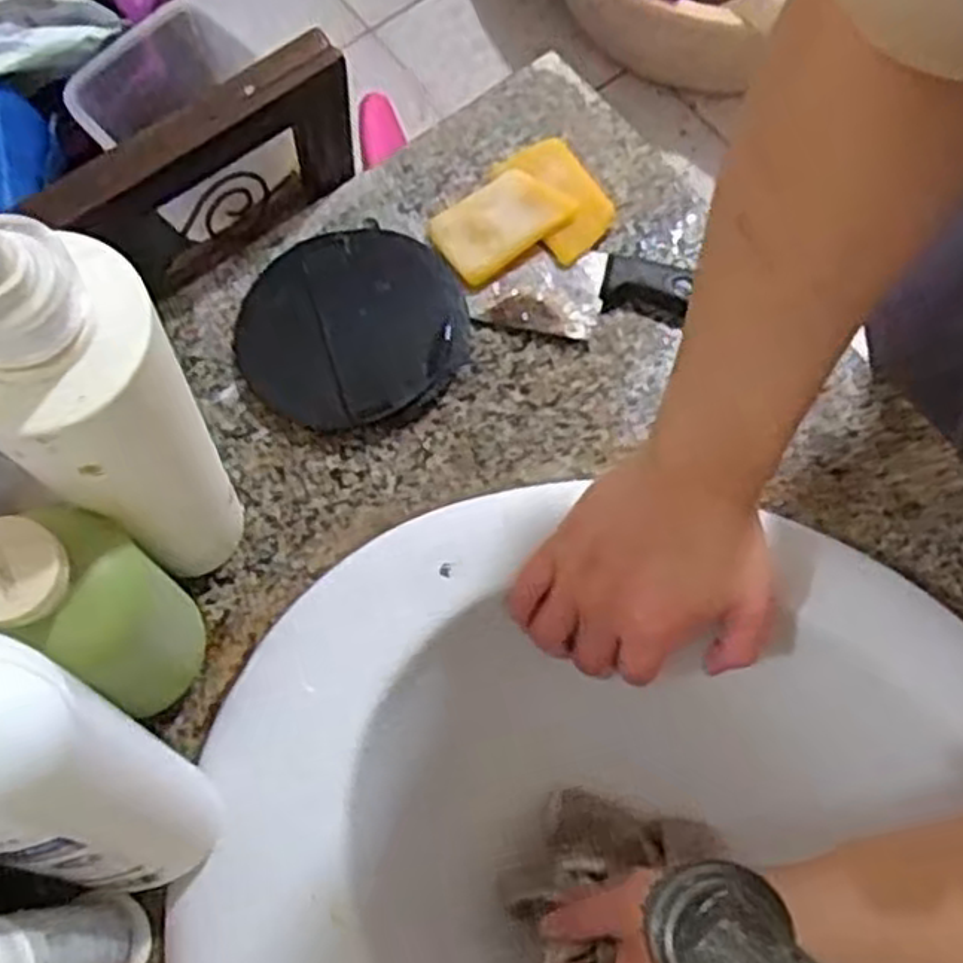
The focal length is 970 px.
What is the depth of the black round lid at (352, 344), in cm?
53.8
